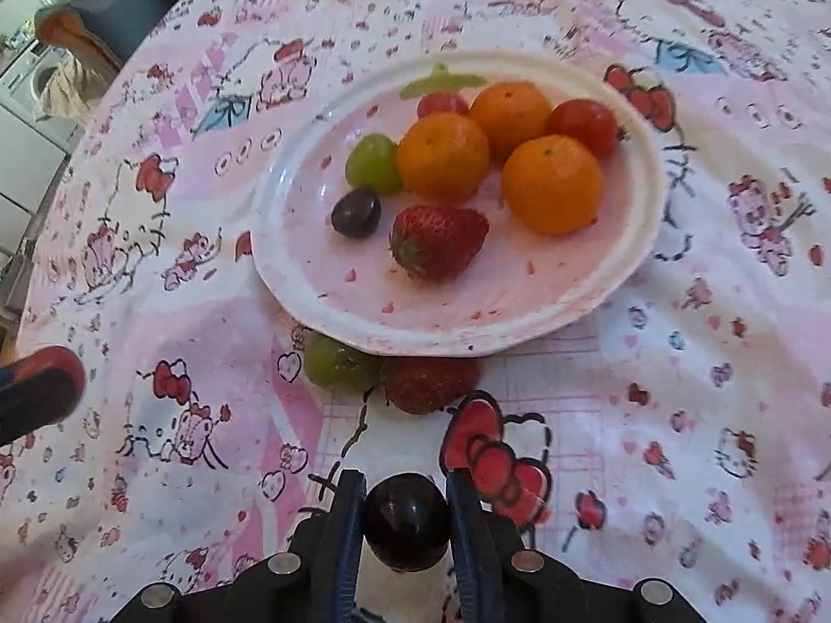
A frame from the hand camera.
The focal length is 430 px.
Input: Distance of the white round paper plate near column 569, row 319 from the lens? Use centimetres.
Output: Somewhere near 13.6 centimetres.
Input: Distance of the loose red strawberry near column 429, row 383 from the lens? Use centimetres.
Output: Somewhere near 15.6 centimetres.
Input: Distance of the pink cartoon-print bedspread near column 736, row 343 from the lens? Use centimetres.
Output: Somewhere near 12.5 centimetres.
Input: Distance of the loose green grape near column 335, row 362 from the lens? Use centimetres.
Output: Somewhere near 16.2 centimetres.
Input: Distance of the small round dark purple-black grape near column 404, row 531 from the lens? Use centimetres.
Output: Somewhere near 10.1 centimetres.
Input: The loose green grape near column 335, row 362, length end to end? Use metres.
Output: Maybe 0.032 metres.
